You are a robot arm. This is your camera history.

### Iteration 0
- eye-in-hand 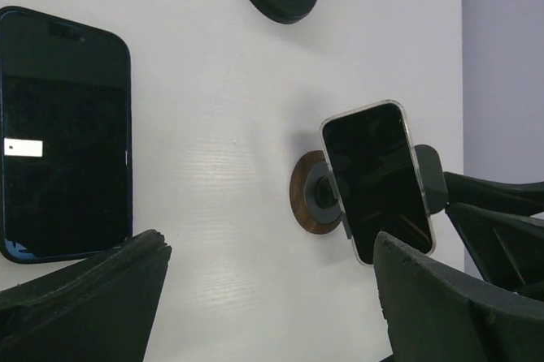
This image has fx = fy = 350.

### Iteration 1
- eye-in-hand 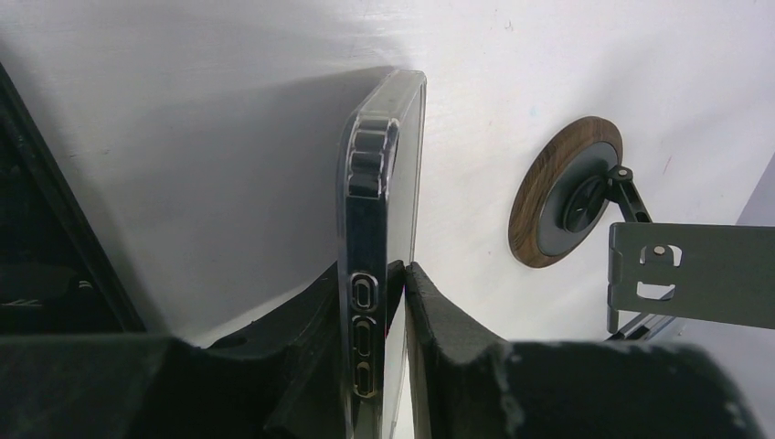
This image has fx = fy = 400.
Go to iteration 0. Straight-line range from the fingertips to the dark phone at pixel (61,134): 6.2 inches.
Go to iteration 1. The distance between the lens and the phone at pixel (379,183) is 2.8 inches.
